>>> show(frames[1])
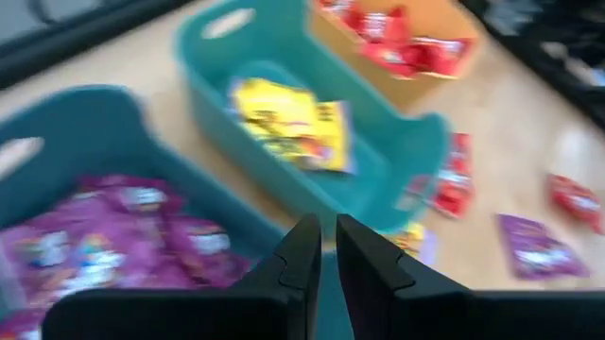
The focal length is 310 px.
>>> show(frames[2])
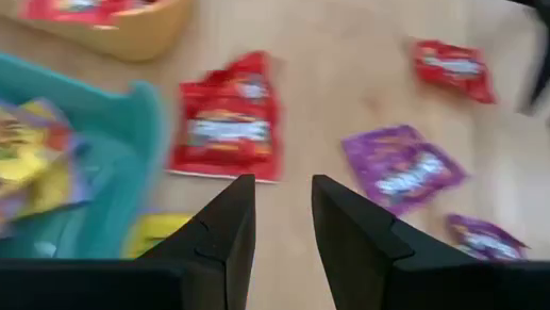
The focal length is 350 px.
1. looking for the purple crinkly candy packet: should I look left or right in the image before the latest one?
left
